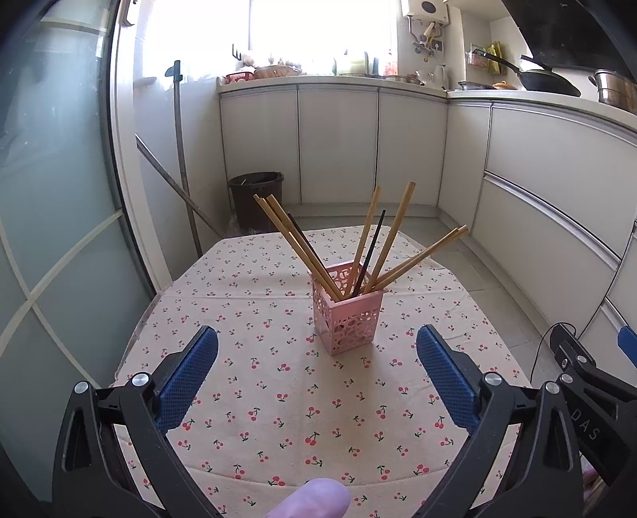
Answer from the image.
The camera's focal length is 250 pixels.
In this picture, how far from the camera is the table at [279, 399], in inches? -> Along the camera's viewing axis, the table at [279, 399] is 10.4 in out.
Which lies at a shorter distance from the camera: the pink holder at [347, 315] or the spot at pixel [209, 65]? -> Of the pink holder at [347, 315] and the spot at pixel [209, 65], nearest the camera position is the pink holder at [347, 315].
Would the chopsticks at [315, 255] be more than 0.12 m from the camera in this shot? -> yep
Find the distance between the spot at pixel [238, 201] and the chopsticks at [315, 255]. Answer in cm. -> A string stretched from the spot at pixel [238, 201] to the chopsticks at [315, 255] would measure 85.3 cm.
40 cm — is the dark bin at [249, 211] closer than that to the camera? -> nope
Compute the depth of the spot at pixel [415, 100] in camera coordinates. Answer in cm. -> The spot at pixel [415, 100] lies at roughly 101.0 cm from the camera.
